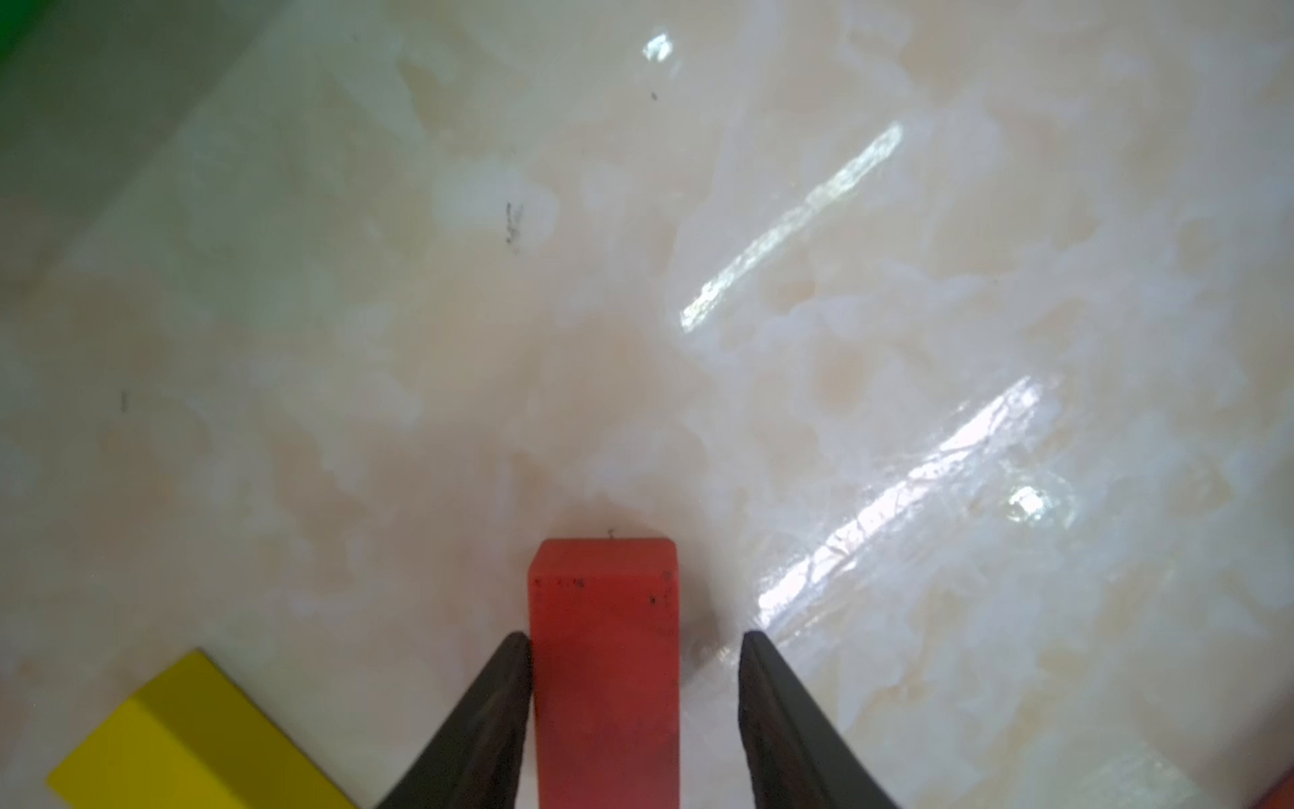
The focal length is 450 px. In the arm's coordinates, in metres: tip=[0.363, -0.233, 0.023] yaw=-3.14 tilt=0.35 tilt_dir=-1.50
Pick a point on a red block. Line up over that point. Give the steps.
Red block: at (604, 585)
Spot straight below the gripper: (640, 652)
Offset right in the image ≈ -0.006 m
Offset up in the image ≈ 0.018 m
Image right, in the arm's axes = (cos(yaw), sin(yaw)) = (cos(-3.14), sin(-3.14)) = (-1.000, -0.002)
Image up, in the arm's axes = (-sin(yaw), cos(yaw)) = (0.002, -1.000)
Move = offset right · image right + offset up · image up = -0.006 · (-1.000, -0.002) + 0.018 · (0.002, -1.000) = (0.006, -0.018) m
Target = tip + move = (0.363, -0.233) + (0.006, -0.018) = (0.369, -0.251) m
Distance to move = √(0.006² + (-0.018)²) = 0.019 m
Lined up before the move (within 0.02 m)? 0.019 < 0.02, so yes
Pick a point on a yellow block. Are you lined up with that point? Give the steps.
Yellow block: at (186, 748)
Spot straight below the gripper: (640, 652)
Offset right in the image ≈ -0.094 m
Offset up in the image ≈ -0.017 m
Image right, in the arm's axes = (cos(yaw), sin(yaw)) = (cos(-3.14), sin(-3.14)) = (-1.000, -0.002)
Image up, in the arm's axes = (-sin(yaw), cos(yaw)) = (0.002, -1.000)
Move = offset right · image right + offset up · image up = -0.094 · (-1.000, -0.002) + (-0.017) · (0.002, -1.000) = (0.094, 0.017) m
Target = tip + move = (0.363, -0.233) + (0.094, 0.017) = (0.457, -0.216) m
Distance to move = √(0.094² + 0.017²) = 0.096 m
Lined up (within 0.02 m)? 0.096 ≥ 0.02, so no
